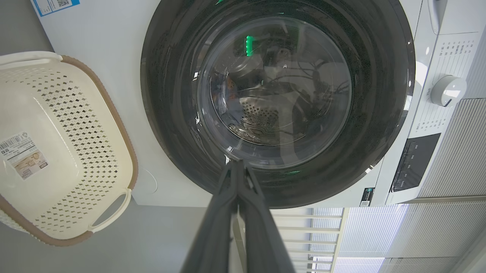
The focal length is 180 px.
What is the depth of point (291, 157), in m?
0.391
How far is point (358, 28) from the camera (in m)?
0.266
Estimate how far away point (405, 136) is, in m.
0.333
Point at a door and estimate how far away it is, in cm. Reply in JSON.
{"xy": [171, 124], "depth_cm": 36.0}
